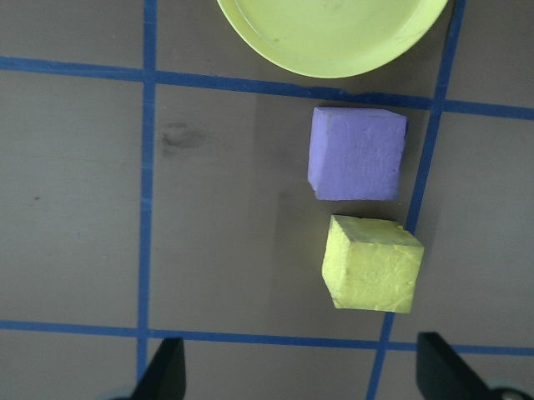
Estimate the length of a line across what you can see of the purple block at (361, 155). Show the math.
True size ≈ 7.1 cm
Opposite edges: (309, 151), (401, 158)
Size in pixels = √((401 - 309)² + (158 - 151)²) = 92 px
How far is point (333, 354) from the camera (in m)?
0.390
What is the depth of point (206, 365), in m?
0.386
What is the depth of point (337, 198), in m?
0.282
